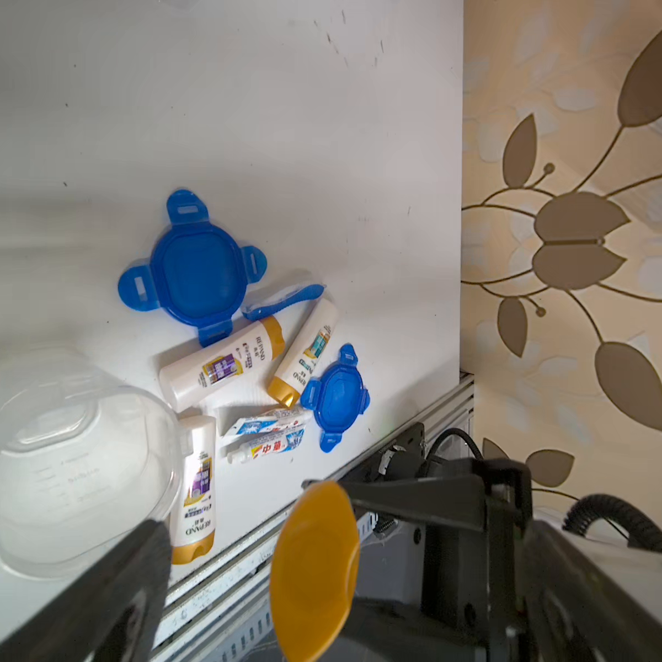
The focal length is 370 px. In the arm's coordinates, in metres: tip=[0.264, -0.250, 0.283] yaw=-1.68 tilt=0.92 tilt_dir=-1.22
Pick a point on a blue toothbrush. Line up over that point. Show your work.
Blue toothbrush: at (282, 302)
Spot straight below the gripper: (68, 378)
Offset right in the image ≈ 0.182 m
Offset up in the image ≈ 0.046 m
Image right, in the arm's axes = (cos(yaw), sin(yaw)) = (cos(-1.68), sin(-1.68)) = (-0.109, -0.994)
Image up, in the arm's axes = (-sin(yaw), cos(yaw)) = (0.994, -0.109)
Move = offset right × image right + offset up × image up = 0.182 × (-0.109, -0.994) + 0.046 × (0.994, -0.109) = (0.026, -0.186) m
Target = tip + move = (0.264, -0.250) + (0.026, -0.186) = (0.290, -0.436) m
Length of the move = √(0.026² + (-0.186)²) = 0.188 m
Already lined up (within 0.02 m)? 0.188 ≥ 0.02, so no
